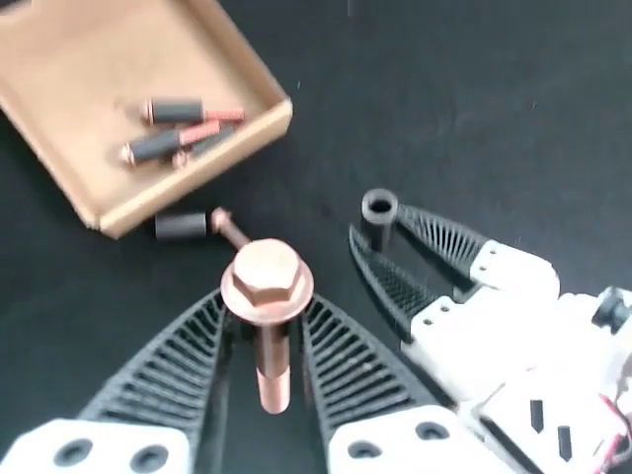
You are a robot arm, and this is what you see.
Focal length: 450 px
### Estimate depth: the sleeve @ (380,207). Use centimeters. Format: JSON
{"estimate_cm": 26.5}

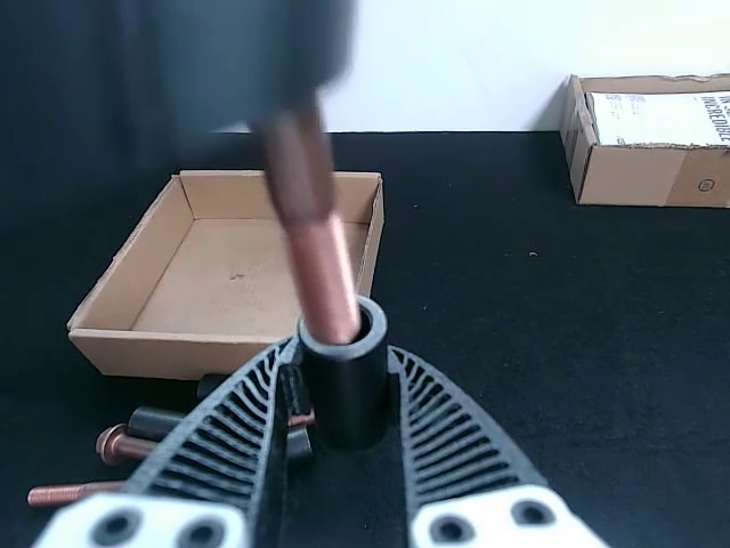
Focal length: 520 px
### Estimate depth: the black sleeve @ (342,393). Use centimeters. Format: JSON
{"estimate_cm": 11.5}

